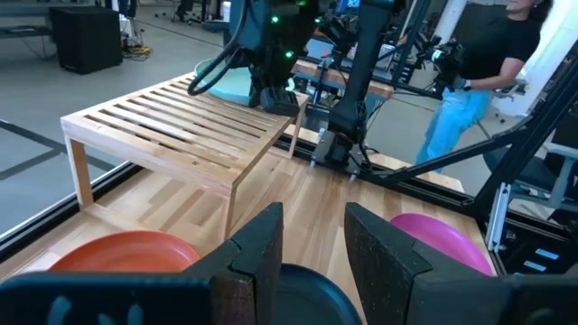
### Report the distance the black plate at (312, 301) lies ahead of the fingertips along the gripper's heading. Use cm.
Estimated 23cm.

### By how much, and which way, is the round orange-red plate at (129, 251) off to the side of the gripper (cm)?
I'd say 24cm left.

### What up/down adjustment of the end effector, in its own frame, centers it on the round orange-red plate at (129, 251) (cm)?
Go 20cm down.

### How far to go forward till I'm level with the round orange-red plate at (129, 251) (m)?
That'd be 0.25m.

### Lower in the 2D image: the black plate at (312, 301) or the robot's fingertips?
In the 2D image, the black plate at (312, 301) appears lower than the robot's fingertips.

